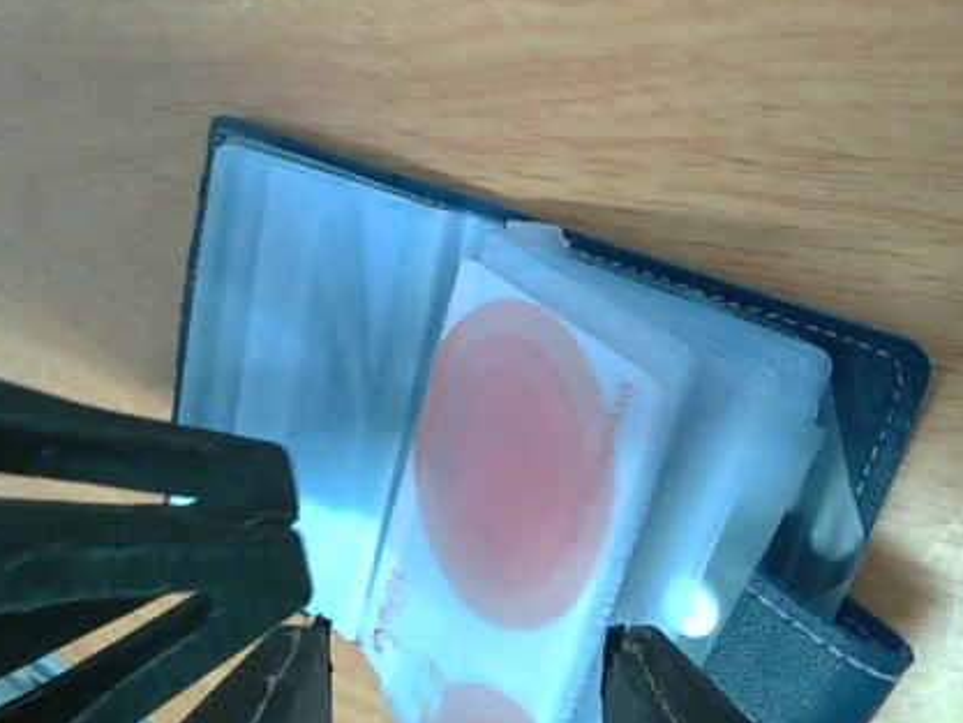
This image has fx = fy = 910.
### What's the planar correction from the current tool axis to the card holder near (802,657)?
In the gripper frame, pointing the fingers straight at the card holder near (802,657) calls for a shift of 4.7 cm to the right and 2.2 cm down.

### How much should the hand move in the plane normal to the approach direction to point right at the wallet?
Shift it 2.9 cm to the left and 0.8 cm up.

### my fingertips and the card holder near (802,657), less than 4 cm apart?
No.

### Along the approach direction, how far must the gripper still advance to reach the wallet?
Looks like 10.5 cm.

